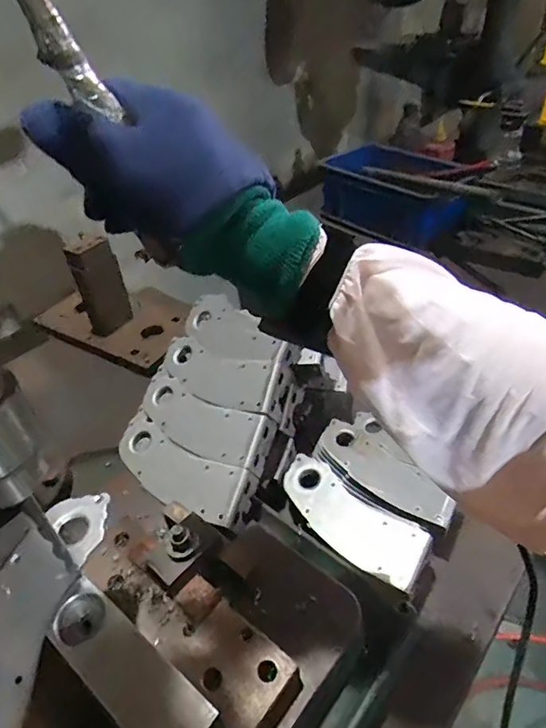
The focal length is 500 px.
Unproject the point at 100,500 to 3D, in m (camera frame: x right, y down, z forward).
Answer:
(-0.134, 0.106, 0.385)

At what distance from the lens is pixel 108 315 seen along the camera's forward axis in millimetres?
853

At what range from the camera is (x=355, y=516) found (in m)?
0.521

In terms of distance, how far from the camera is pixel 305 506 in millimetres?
538

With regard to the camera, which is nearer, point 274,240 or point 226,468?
point 274,240

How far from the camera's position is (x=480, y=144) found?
3.766 ft

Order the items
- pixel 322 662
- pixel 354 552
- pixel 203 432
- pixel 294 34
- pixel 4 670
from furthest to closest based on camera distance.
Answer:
pixel 294 34 → pixel 203 432 → pixel 354 552 → pixel 322 662 → pixel 4 670

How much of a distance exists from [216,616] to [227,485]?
5.20 inches

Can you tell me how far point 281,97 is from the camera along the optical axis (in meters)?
1.546

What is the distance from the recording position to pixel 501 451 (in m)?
0.281

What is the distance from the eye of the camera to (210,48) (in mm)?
1572

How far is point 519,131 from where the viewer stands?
1.066 metres

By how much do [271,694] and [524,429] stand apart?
0.267 m

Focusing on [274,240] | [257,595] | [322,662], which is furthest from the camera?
[257,595]

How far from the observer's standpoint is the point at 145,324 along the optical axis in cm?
87.7

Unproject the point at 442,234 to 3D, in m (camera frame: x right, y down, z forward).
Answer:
(0.336, -0.257, 0.986)

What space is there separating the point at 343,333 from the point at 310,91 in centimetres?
155.8

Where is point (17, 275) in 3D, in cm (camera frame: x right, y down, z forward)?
(-58.4, -20.1, 113.3)

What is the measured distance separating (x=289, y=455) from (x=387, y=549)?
0.529 feet

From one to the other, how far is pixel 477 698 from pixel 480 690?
0.017 meters

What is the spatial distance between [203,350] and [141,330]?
0.294 m

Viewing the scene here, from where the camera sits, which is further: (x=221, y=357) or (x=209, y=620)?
(x=221, y=357)

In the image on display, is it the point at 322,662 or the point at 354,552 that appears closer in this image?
the point at 322,662
